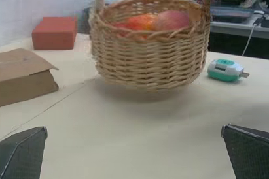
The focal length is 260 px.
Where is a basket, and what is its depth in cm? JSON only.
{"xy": [151, 56], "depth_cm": 37.3}
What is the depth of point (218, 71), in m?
0.522
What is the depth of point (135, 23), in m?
0.454
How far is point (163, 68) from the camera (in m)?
0.384
